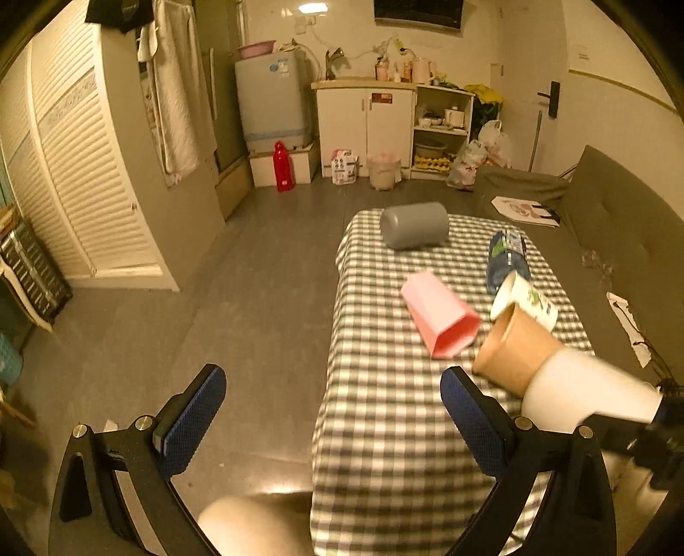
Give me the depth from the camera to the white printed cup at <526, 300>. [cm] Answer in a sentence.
In this image, the depth of the white printed cup at <526, 300> is roughly 25.1 cm.
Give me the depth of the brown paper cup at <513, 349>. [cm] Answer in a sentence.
In this image, the depth of the brown paper cup at <513, 349> is roughly 19.6 cm.
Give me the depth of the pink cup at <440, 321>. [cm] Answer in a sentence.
In this image, the depth of the pink cup at <440, 321> is roughly 24.5 cm.
